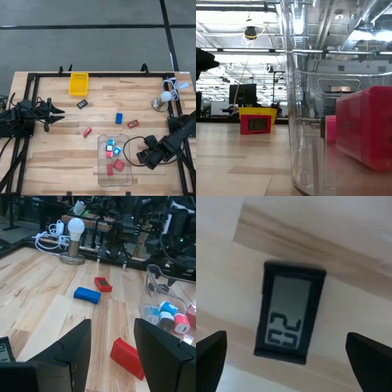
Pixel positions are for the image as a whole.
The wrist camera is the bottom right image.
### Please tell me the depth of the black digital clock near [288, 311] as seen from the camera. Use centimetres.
~12.4 centimetres.

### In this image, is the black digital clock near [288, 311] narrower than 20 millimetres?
No.

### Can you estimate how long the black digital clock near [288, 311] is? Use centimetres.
~6.5 centimetres.

